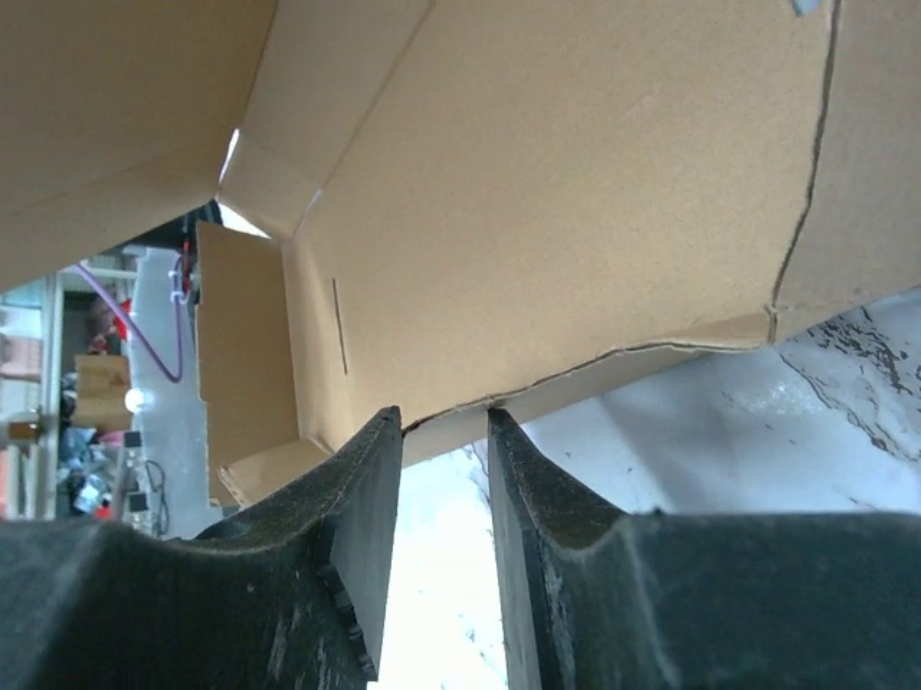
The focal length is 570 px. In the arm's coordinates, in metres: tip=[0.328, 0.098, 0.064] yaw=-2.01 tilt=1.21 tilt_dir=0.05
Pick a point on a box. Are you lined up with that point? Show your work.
Box: pixel (525, 204)
Where the gripper would land if it went straight down: (578, 417)
Offset right in the image ≈ -0.013 m
Offset up in the image ≈ 0.072 m
Image right, in the arm's axes = (cos(yaw), sin(yaw)) = (cos(-2.01), sin(-2.01)) = (-0.425, -0.905)
Image up, in the arm's axes = (-sin(yaw), cos(yaw)) = (0.905, -0.425)
Move = offset right × image right + offset up × image up = -0.013 × (-0.425, -0.905) + 0.072 × (0.905, -0.425) = (0.071, -0.019) m
New position = tip + move = (0.328, 0.098) + (0.071, -0.019) = (0.399, 0.079) m
Length of the move = √(0.071² + (-0.019)²) = 0.073 m
Lined up (within 0.02 m)? 0.073 ≥ 0.02, so no
